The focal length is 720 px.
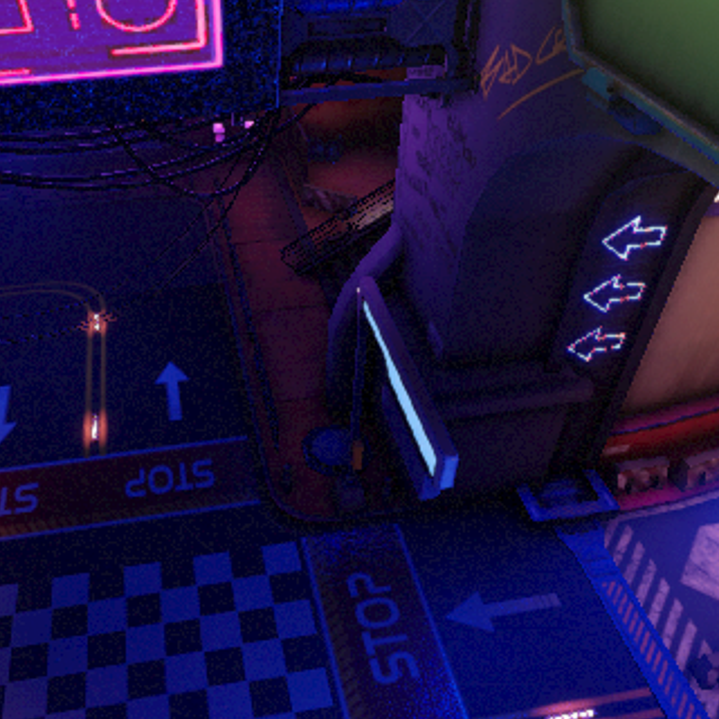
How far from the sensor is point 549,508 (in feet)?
65.3

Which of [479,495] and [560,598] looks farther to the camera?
[479,495]

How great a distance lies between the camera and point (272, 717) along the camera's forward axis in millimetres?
15202

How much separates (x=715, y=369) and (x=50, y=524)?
1916 centimetres

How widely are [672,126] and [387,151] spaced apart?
102 ft

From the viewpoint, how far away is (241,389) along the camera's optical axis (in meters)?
23.5

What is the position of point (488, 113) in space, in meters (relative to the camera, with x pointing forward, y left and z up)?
(13.70, -2.21, 4.34)

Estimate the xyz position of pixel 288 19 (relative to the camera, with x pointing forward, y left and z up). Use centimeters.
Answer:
(1243, 126, 562)

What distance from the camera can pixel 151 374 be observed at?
2385cm

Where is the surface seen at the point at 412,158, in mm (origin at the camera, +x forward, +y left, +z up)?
(17905, -1138, 4716)

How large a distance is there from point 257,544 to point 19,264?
17542mm

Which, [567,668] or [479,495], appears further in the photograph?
[479,495]

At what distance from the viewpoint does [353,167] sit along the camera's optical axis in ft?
119

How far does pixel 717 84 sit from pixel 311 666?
13.8 m

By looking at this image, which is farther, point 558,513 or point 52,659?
point 558,513

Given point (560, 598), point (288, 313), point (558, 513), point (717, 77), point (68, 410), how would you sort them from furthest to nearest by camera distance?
point (288, 313) → point (68, 410) → point (558, 513) → point (560, 598) → point (717, 77)

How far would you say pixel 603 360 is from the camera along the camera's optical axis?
18.7 metres

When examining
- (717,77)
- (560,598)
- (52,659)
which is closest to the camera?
(717,77)

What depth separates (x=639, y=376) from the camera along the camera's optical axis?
67.4ft

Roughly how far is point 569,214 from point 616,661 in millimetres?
10211

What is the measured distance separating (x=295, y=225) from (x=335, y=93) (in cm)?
1826

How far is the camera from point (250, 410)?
2252 centimetres

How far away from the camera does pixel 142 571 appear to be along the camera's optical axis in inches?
701
